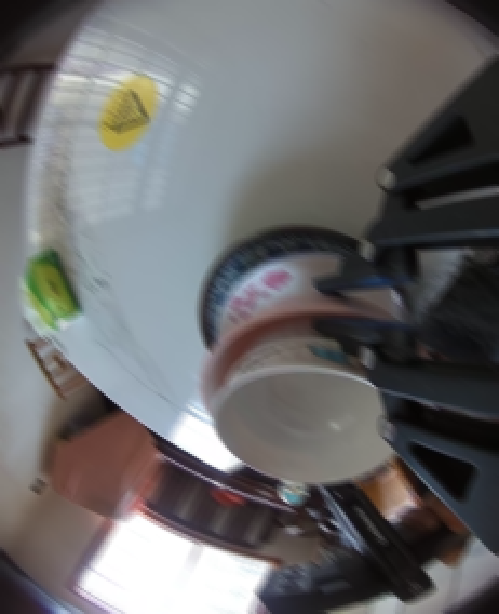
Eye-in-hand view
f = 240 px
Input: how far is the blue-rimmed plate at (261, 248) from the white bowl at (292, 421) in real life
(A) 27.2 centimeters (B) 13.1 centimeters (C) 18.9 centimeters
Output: (B) 13.1 centimeters
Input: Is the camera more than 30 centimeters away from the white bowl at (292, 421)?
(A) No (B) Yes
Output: (A) No
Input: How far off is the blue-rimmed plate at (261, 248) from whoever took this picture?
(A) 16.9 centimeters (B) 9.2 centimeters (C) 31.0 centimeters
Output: (A) 16.9 centimeters
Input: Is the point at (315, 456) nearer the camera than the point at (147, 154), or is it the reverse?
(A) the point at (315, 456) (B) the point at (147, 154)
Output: (A) the point at (315, 456)
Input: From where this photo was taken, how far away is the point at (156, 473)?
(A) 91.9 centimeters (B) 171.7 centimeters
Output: (B) 171.7 centimeters
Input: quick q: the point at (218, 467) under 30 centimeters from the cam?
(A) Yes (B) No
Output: (B) No
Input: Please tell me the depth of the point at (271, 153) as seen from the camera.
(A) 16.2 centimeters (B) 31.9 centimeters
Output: (A) 16.2 centimeters
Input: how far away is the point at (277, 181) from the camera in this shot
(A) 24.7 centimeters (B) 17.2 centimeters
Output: (B) 17.2 centimeters
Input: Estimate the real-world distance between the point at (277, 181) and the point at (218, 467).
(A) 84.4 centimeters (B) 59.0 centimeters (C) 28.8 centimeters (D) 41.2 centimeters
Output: (B) 59.0 centimeters
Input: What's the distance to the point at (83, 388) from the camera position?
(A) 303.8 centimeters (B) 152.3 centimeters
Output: (B) 152.3 centimeters
